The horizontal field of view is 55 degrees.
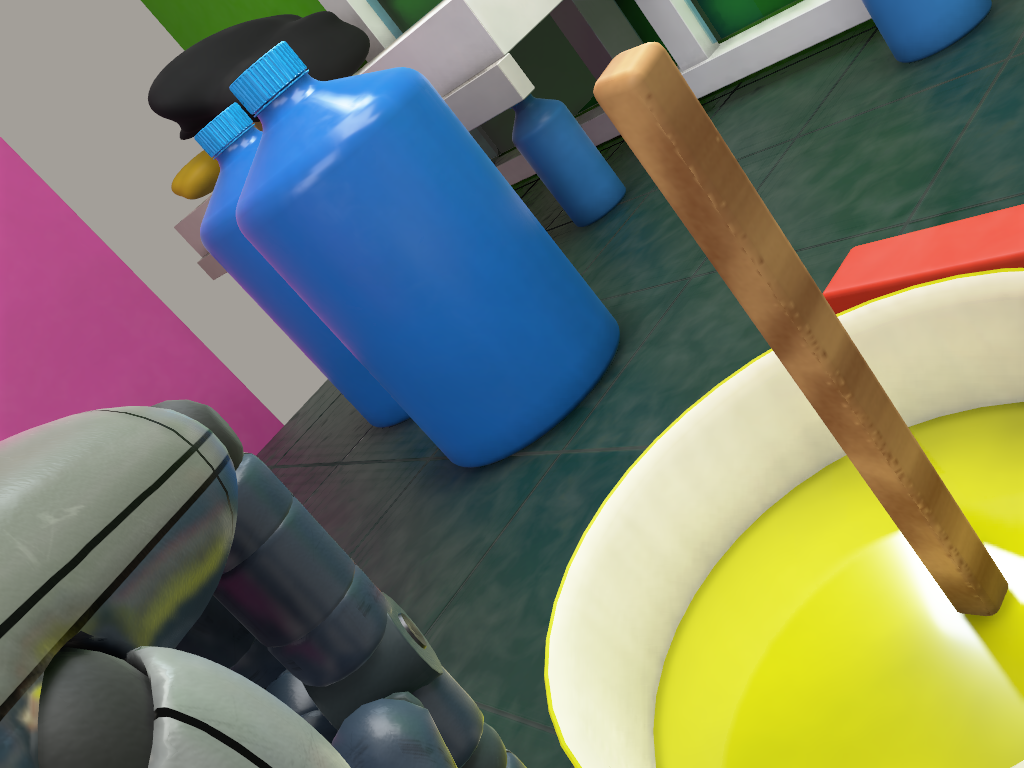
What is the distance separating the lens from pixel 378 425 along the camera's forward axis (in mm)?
1450

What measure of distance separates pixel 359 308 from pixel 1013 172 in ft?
2.042

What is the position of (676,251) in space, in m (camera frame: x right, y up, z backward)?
(0.207, 0.167, -1.230)

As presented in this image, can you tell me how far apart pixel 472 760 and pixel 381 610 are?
0.096 feet

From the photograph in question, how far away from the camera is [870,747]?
0.363 metres

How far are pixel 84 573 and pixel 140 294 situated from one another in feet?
6.241

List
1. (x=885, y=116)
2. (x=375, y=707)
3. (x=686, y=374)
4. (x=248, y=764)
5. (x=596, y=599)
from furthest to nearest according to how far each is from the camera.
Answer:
(x=885, y=116), (x=686, y=374), (x=596, y=599), (x=375, y=707), (x=248, y=764)

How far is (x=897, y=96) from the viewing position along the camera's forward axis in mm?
1147

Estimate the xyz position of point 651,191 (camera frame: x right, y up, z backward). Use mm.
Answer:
(213, 294, -1492)

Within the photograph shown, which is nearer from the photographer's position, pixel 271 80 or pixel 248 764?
pixel 248 764

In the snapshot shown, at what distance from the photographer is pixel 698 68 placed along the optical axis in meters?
1.560

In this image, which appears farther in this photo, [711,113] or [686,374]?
[711,113]

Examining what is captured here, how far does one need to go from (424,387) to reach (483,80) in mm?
526

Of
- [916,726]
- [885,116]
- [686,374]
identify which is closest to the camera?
[916,726]

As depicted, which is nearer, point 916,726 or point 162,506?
point 162,506

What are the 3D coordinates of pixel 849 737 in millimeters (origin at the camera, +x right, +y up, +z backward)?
(129, -135, -372)

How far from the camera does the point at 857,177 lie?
1.048 metres

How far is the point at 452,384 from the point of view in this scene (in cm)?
103.5

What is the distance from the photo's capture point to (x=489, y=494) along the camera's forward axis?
1.043 meters

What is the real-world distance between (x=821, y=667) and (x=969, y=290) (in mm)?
173

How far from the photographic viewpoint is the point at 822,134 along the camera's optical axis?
1.210 metres

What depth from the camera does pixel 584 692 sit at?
1.333 ft
